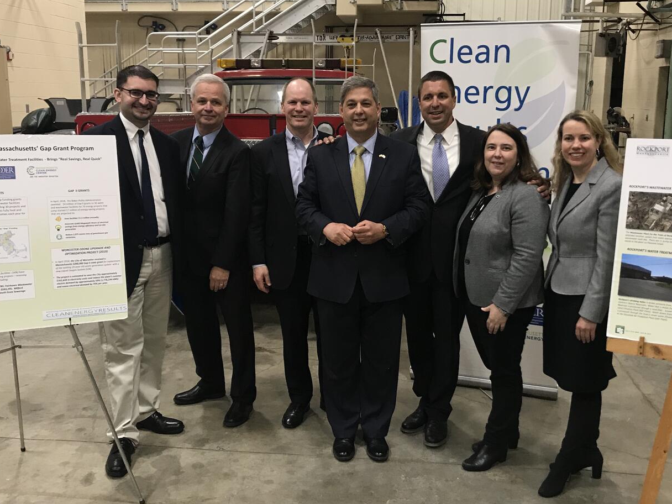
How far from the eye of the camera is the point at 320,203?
2983mm

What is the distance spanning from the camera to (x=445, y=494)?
2.77m

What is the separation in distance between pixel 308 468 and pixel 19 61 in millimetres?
9141

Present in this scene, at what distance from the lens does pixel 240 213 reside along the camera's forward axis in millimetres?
3229

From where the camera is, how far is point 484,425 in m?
3.45

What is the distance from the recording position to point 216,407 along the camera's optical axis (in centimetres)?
371

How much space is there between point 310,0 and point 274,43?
3260mm

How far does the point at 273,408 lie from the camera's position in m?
3.69

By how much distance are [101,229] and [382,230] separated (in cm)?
119

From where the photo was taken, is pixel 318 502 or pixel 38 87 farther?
pixel 38 87

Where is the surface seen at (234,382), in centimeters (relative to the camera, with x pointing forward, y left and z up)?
(350, 57, -73)

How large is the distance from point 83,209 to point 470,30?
237 centimetres

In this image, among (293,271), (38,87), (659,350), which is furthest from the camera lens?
(38,87)

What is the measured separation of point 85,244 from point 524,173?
1.91m

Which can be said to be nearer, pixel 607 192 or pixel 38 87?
pixel 607 192

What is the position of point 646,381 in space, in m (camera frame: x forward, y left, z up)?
(4.05, -2.04, -0.85)

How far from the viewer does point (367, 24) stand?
13743 millimetres

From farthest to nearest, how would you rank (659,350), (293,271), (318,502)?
(293,271)
(318,502)
(659,350)

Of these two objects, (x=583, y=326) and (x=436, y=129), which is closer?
(x=583, y=326)

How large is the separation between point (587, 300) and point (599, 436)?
4.10ft

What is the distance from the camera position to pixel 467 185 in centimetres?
301

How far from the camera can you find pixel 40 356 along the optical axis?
14.6 ft

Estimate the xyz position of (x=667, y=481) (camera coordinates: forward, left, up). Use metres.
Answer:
(2.90, -1.56, -1.08)
